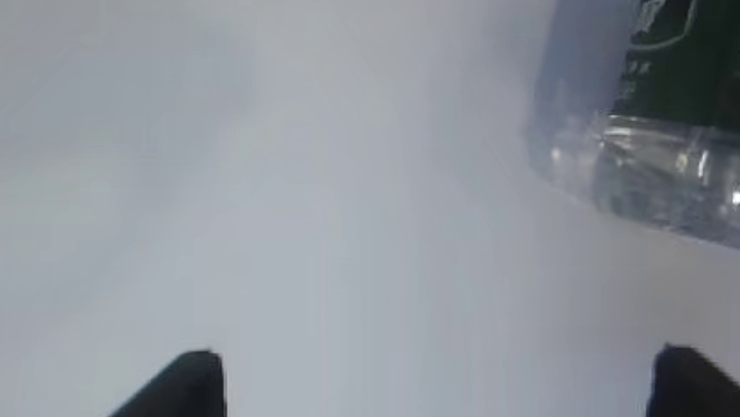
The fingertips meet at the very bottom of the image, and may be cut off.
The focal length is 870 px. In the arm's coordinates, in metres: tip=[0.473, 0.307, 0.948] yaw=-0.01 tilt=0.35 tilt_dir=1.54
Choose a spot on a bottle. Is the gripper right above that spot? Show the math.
Bottle: pixel (710, 130)
Going straight down, the gripper lands at: (424, 269)
Offset right in the image ≈ 0.077 m
Offset up in the image ≈ 0.046 m
Image right, in the arm's axes = (cos(yaw), sin(yaw)) = (cos(-0.01), sin(-0.01)) = (1.000, -0.010)
Image up, in the arm's axes = (-sin(yaw), cos(yaw)) = (0.010, 1.000)
Move = offset right × image right + offset up × image up = 0.077 × (1.000, -0.010) + 0.046 × (0.010, 1.000) = (0.077, 0.045) m
New position = tip + move = (0.473, 0.307) + (0.077, 0.045) = (0.550, 0.352) m
Distance to move = √(0.077² + 0.045²) = 0.089 m
Lined up (within 0.02 m)? 0.089 ≥ 0.02, so no
